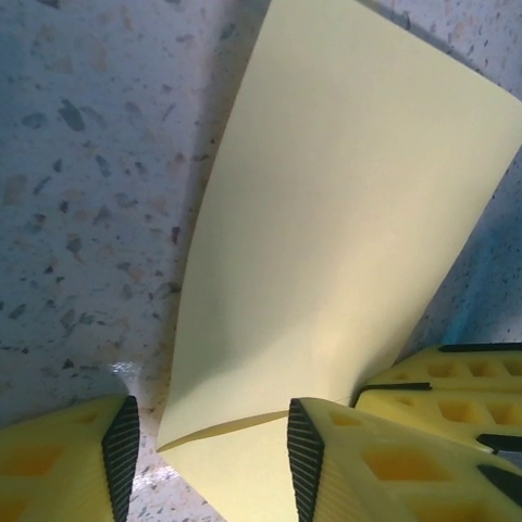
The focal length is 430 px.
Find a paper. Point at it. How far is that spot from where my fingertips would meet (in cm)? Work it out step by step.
Where the fingertips would meet: pixel (213, 415), depth ≈ 9.3 cm
Paper: pixel (368, 149), depth ≈ 10.9 cm
Forward = object depth − fingertip depth = 10.9 − 9.3 = 1.6 cm
Right of the fingertips ≈ 4.0 cm
Down from the fingertips ≈ -6.3 cm
Total distance = √(forward² + right² + down²) = √(1.6² + 4.0² + (-6.3)²) = 7.6 cm
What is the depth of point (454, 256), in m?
0.149
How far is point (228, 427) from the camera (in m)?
0.114
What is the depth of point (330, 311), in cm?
12.2
